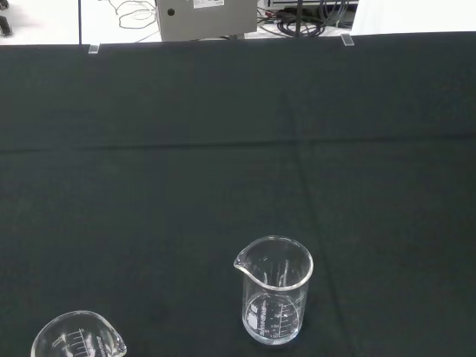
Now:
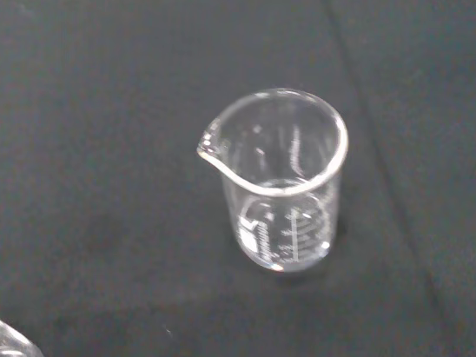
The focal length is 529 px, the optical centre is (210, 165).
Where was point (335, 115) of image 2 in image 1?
[308, 253]
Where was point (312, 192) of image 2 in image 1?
[292, 292]
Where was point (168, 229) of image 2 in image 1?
[200, 311]
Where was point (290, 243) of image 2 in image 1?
[277, 323]
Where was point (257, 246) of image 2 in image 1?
[257, 324]
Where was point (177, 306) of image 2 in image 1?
out of view
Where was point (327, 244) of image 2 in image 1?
[296, 329]
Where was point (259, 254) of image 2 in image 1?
[257, 331]
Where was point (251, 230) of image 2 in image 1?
[256, 313]
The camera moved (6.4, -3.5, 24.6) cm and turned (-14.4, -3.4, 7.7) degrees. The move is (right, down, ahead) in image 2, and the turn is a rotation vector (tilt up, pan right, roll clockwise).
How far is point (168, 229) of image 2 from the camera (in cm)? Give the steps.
Match in image 1: (200, 311)
Lens distortion: small
Corrected for the turn = (200, 311) rotated by (14.4, 3.4, -7.7) degrees = (241, 173)
Shift in x = 241 − 168 = 73 px
Pixels from centre = 241 − 210 = 31 px
Depth = (focal length × move right − pixels from centre × move ahead) ÷ shift = (529 × 6.4 − 31 × 24.6) ÷ 73 = (3385.6 − 762.6) ÷ 73 = 2623 ÷ 73 = 35.9 cm
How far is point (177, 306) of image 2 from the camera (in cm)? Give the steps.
Match in image 1: out of view, so can't triangulate
Depth by eye ≈ 32.5 cm
